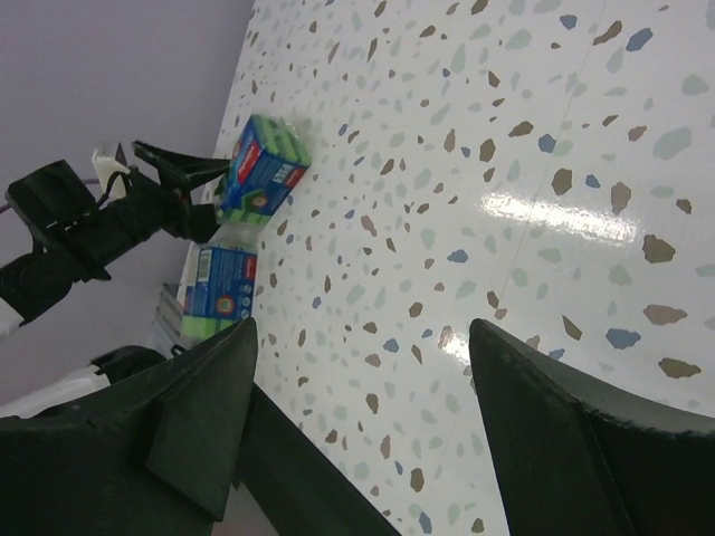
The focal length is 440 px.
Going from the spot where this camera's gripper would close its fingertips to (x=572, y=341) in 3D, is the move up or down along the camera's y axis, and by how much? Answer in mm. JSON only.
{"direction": "down", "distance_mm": 26}

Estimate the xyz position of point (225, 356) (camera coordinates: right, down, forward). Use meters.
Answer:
(-0.037, 0.021, 0.114)

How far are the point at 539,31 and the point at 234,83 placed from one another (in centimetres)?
54.0

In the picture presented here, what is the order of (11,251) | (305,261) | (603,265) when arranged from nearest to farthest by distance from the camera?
(603,265), (305,261), (11,251)

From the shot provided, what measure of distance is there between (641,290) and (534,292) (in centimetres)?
6.7

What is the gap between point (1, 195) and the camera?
61.5 cm

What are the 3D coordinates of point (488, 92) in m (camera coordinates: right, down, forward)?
(0.101, -0.150, 0.359)

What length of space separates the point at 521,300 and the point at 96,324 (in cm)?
73.5

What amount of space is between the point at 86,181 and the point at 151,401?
59.0 cm

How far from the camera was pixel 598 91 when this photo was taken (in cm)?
29.6

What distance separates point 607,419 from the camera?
0.213 feet

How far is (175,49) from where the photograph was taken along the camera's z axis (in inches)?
27.80

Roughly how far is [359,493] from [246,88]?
59.8cm

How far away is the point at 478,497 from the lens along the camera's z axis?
12.55 inches

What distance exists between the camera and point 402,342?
0.390 m

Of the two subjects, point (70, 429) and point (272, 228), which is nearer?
point (70, 429)

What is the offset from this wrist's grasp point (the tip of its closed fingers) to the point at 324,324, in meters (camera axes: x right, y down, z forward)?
(-0.043, 0.035, 0.321)

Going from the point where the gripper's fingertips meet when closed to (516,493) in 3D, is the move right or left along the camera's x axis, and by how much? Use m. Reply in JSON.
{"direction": "right", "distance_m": 0.037}

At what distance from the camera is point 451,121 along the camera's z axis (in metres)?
0.383

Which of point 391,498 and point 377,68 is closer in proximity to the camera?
point 391,498

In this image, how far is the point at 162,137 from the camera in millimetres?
732

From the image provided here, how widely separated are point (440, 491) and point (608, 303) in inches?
7.53

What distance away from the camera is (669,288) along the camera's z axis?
0.826ft

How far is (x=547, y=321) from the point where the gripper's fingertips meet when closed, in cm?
19.7

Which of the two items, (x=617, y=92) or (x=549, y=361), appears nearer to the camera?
(x=549, y=361)

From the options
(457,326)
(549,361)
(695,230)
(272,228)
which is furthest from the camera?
(272,228)

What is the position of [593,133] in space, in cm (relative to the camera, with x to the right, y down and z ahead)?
(15.3, -9.5, 29.4)
